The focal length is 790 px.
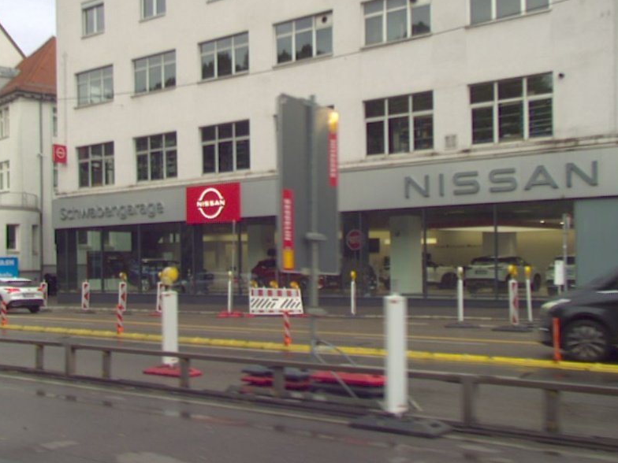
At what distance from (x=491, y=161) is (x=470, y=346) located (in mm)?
14277

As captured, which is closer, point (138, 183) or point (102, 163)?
point (138, 183)

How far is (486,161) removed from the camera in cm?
2916

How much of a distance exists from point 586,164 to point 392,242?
19454 mm

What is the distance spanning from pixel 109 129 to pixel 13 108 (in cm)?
1624

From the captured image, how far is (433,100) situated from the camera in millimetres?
30169

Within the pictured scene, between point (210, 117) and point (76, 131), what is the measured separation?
9020 mm

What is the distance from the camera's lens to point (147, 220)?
3747 cm

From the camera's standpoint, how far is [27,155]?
51016mm

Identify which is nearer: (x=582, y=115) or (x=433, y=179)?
(x=582, y=115)

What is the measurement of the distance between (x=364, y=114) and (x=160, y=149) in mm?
11361

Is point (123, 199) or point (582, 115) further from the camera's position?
point (123, 199)

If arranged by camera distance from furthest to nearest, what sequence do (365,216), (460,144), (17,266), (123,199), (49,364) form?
(17,266), (123,199), (365,216), (460,144), (49,364)

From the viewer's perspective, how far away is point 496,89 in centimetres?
3228

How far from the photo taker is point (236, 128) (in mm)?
38904

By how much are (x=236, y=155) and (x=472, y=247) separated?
1532 centimetres

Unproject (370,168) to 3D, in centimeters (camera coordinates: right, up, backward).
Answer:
(230, 238, -3149)

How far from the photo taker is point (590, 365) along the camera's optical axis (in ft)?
40.1

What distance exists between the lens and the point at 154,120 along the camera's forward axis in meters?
37.5

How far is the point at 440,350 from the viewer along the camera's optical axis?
15.2m

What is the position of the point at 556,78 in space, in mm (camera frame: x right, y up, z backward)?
(8986, 5499, -30847)

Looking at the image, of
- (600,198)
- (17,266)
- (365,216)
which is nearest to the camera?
(600,198)

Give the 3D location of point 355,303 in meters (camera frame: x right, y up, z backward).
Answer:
(1.58, -2.49, -28.20)
